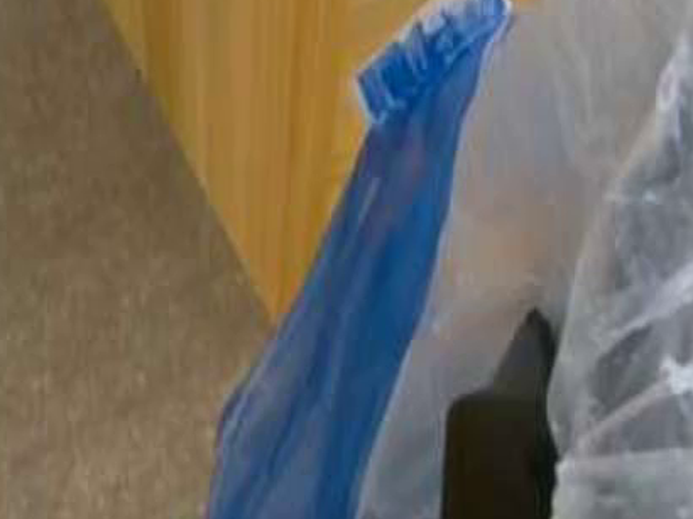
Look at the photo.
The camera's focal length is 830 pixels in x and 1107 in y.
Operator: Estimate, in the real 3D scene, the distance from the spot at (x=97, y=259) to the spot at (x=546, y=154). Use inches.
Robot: 19.8
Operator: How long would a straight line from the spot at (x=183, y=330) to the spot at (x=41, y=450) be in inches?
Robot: 4.0
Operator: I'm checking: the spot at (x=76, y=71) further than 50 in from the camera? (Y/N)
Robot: N
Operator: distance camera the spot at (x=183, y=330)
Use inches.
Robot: 22.3
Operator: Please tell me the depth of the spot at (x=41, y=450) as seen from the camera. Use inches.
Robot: 20.3
